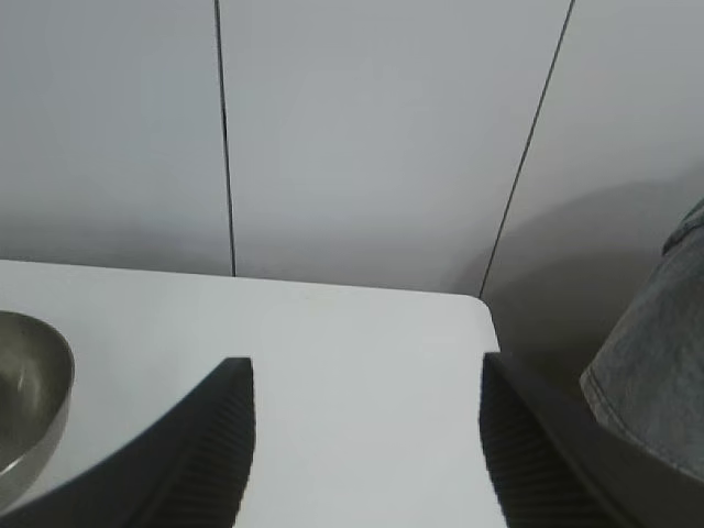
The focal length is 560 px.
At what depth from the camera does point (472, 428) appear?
1.915 ft

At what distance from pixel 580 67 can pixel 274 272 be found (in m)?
0.488

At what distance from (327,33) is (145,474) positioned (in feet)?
2.006

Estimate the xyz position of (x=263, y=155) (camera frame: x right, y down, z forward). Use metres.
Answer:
(-0.117, -0.123, 0.719)

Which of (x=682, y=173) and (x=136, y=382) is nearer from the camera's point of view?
(x=136, y=382)

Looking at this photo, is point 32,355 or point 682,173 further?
point 682,173

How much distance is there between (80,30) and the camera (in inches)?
24.33

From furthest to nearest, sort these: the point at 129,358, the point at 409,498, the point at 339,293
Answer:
the point at 339,293 → the point at 129,358 → the point at 409,498

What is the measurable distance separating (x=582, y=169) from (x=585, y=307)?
0.873ft

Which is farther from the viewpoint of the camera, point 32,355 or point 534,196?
point 534,196

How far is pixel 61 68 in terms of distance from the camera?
646 millimetres

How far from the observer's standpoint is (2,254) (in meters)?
0.812

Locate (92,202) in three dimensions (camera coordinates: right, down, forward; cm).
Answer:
(-35.1, -6.5, 76.0)

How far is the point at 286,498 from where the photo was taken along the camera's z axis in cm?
49.5

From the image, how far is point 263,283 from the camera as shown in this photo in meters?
0.753

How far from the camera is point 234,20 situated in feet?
2.012

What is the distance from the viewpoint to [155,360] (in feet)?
2.022

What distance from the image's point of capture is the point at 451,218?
0.789m

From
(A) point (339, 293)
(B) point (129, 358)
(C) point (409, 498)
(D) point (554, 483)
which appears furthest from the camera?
(A) point (339, 293)

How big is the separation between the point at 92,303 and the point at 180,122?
0.242 metres

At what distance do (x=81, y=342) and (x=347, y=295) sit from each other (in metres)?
0.319

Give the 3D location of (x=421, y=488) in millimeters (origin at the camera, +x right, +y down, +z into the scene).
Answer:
(60, 217, 518)

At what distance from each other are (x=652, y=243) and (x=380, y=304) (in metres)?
0.419
